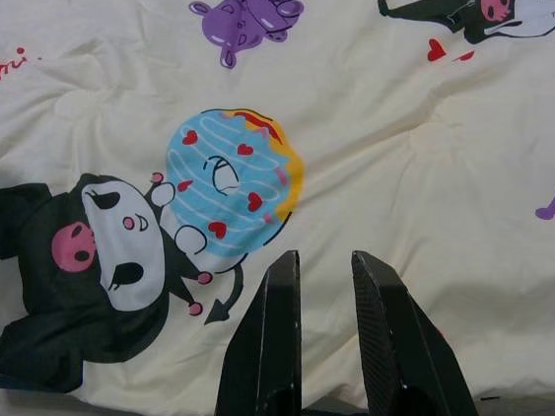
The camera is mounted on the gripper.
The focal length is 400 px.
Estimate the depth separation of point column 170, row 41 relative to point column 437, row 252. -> Approximately 10.7 cm.
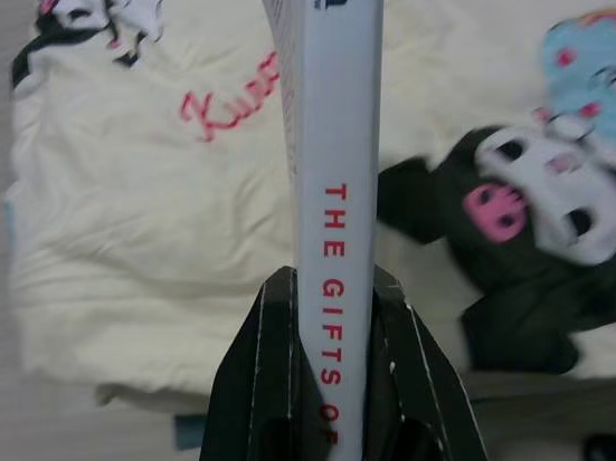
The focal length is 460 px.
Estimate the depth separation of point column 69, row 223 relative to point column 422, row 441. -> Approximately 27.1 cm.
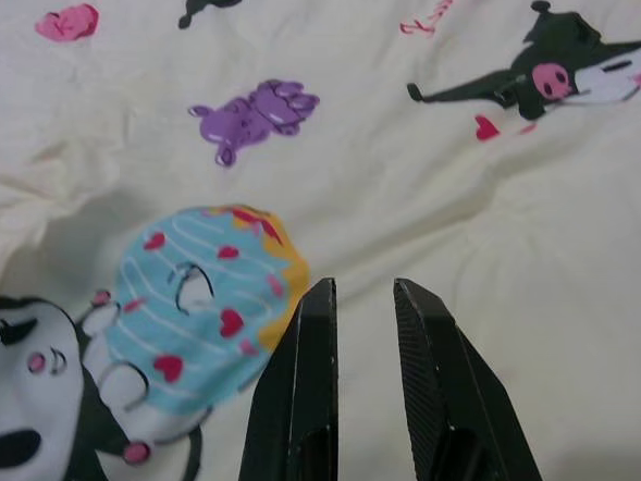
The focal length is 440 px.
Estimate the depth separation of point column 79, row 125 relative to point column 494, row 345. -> Approximately 18.2 cm.
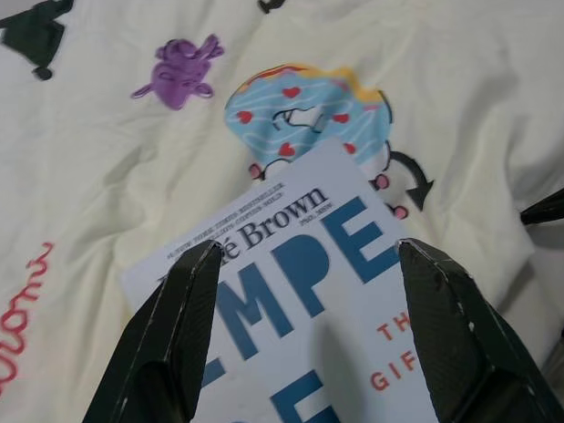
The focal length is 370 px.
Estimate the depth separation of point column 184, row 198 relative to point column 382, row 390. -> Approximately 10.9 cm.
